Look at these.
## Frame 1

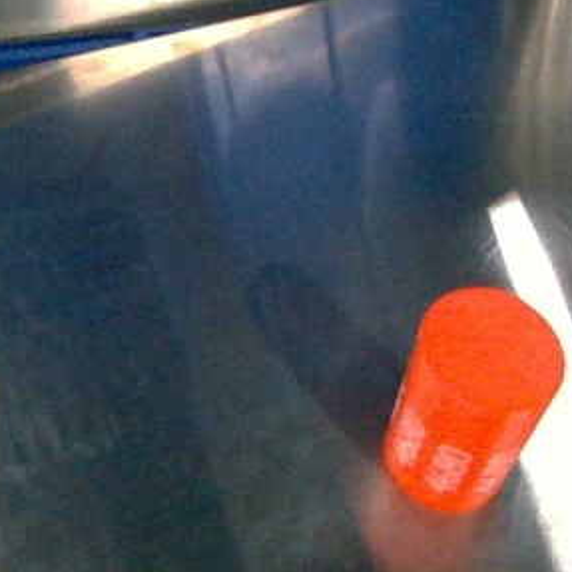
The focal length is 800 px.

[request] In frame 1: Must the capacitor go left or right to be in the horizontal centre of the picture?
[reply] left
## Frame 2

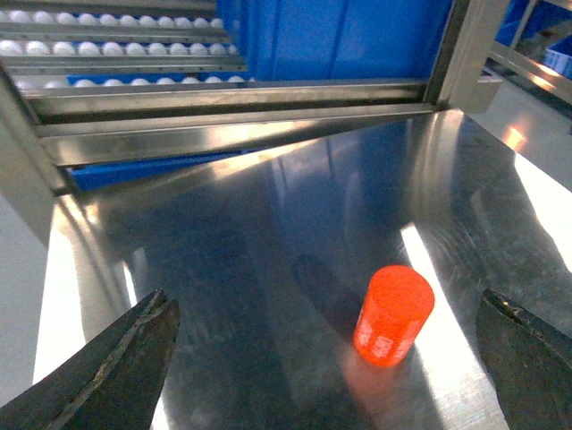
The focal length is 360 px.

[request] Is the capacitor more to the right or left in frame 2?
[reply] right
